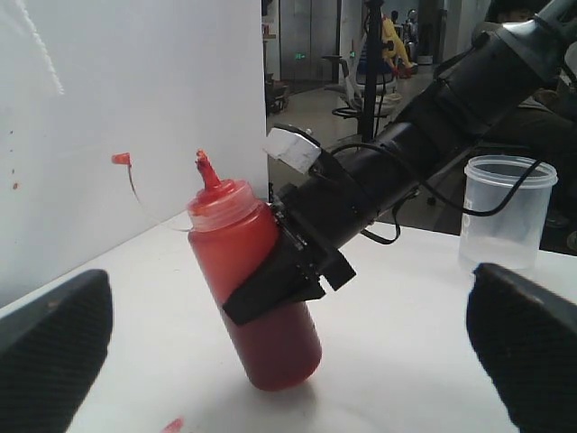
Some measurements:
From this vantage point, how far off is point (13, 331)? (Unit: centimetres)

I'd estimate 7.6 cm.

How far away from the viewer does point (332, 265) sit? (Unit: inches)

12.2 in or so.

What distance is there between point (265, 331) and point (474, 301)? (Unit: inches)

~10.1 in

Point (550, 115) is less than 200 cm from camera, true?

No

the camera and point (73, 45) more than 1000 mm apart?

No

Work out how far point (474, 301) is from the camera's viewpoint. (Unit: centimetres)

Its depth is about 10.3 cm.

